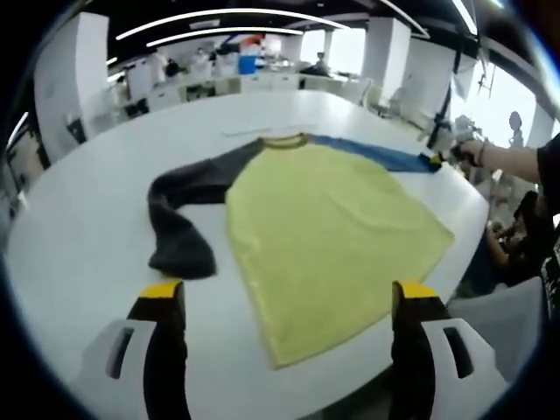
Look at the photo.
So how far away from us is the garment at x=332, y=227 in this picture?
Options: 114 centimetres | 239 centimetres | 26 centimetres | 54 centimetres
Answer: 26 centimetres
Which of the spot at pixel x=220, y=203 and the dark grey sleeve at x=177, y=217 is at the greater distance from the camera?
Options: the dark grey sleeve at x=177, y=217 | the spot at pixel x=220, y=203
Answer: the spot at pixel x=220, y=203
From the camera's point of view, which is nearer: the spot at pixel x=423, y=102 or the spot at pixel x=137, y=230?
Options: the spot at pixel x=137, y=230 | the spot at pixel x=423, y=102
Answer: the spot at pixel x=137, y=230
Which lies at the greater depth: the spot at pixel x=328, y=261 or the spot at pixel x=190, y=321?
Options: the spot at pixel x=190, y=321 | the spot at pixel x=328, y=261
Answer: the spot at pixel x=328, y=261
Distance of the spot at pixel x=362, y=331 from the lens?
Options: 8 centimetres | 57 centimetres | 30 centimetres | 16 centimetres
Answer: 16 centimetres
